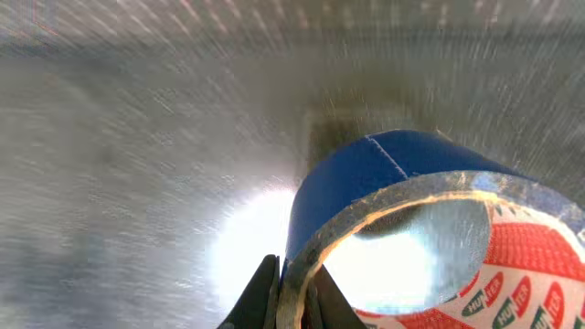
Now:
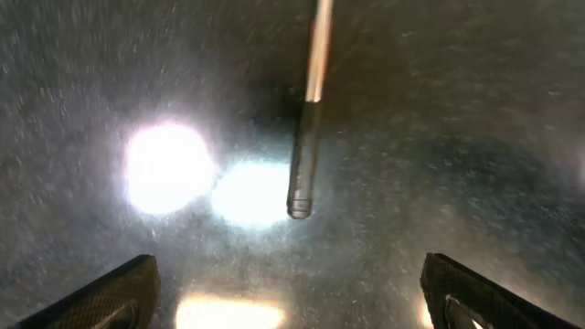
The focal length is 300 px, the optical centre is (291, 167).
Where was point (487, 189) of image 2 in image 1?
out of view
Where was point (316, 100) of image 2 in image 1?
out of view
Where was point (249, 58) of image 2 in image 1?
out of view
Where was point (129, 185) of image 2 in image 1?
out of view
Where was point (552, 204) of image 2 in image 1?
out of view
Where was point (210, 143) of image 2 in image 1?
out of view
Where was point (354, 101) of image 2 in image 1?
out of view
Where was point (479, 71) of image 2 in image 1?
out of view
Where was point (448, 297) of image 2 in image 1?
on the gripper
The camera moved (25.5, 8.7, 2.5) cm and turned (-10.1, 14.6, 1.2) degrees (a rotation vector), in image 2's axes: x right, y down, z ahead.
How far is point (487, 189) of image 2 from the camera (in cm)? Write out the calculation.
Match in image 1: out of view, so can't triangulate
Depth ~ 23.3 cm
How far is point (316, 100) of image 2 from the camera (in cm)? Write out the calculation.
Match in image 1: out of view, so can't triangulate
Depth ~ 20.4 cm
